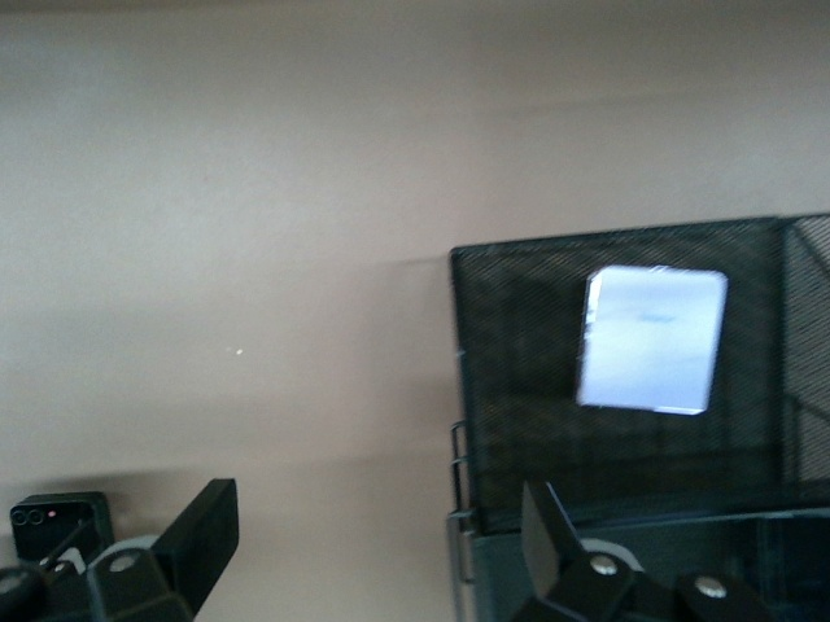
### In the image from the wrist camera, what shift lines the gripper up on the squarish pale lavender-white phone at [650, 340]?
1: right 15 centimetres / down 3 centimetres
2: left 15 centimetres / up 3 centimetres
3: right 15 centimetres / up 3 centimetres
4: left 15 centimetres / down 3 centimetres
3

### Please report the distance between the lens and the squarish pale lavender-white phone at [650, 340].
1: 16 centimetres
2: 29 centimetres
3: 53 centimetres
2

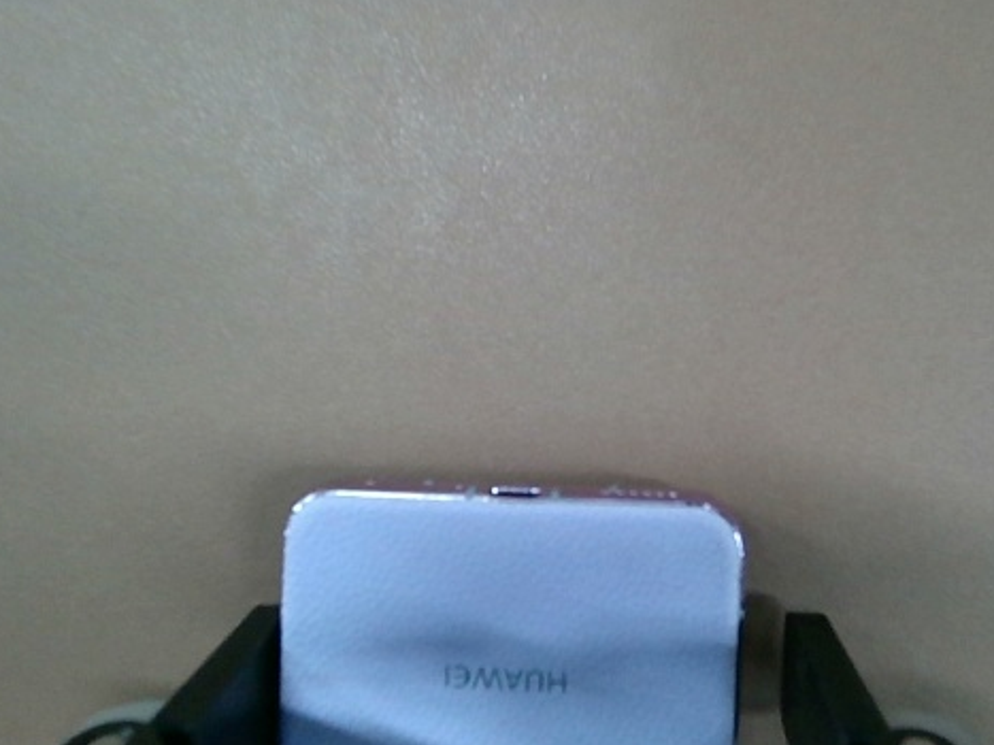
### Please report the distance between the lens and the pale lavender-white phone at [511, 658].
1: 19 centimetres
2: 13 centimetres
2

